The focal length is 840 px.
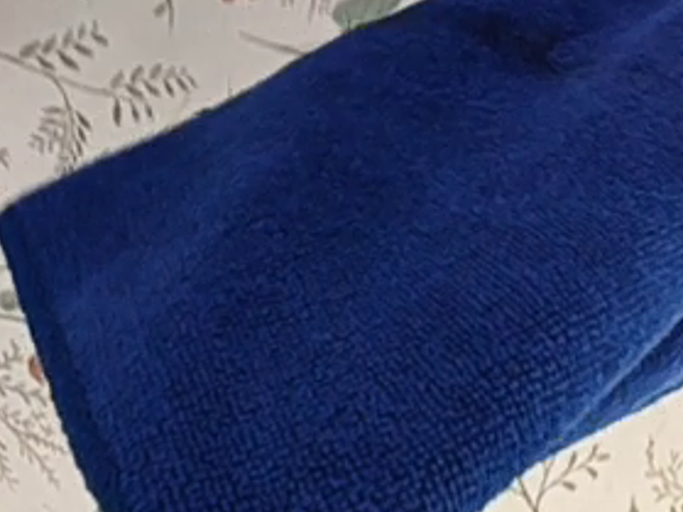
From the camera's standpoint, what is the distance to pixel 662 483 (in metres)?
0.347

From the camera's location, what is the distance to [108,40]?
0.830 ft

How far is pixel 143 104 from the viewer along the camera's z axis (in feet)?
0.848

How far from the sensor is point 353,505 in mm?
89

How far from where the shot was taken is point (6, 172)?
0.247 metres

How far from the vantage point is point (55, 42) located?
24.7 centimetres

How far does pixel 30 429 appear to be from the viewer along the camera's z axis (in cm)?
25.7

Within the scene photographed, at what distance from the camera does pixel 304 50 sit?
27.4 centimetres
